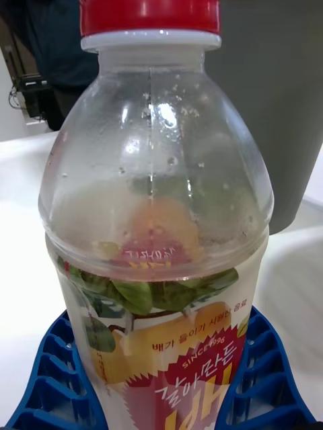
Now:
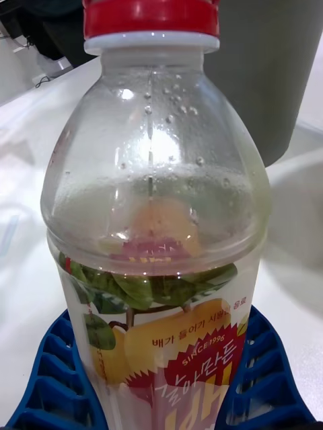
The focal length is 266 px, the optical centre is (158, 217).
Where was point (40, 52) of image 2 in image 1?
[50, 127]
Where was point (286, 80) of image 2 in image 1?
[305, 126]
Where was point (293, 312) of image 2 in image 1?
out of view
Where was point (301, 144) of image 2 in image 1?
[307, 220]
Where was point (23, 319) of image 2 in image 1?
out of view
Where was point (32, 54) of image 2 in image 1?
[42, 128]
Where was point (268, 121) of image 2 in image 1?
[278, 175]
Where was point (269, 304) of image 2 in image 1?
out of view
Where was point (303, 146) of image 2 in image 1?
[309, 223]
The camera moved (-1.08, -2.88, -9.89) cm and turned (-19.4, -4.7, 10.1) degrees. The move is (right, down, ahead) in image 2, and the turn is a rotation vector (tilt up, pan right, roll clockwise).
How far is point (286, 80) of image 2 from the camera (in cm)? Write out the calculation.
Match in image 1: (305, 126)
Lens distortion: small
Without the rotation = (305, 126) rotated by (19.4, 4.7, -10.1) degrees = (341, -40)
Disparity in y = -40 - 80 = -120 px
Pixels from centre = -40 - 217 = -257 px
Depth = (focal length * move down - pixels from centre * move ahead) / disparity = (266 * (-2.88) - (-257) * (-9.89)) / (-120) = (-766.08 - 2541.73) / (-120) = -3307.81 / (-120) = 27.6 cm
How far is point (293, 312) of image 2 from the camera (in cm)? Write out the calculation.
Match in image 1: out of view, so can't triangulate
Estimated depth ≈ 26.2 cm
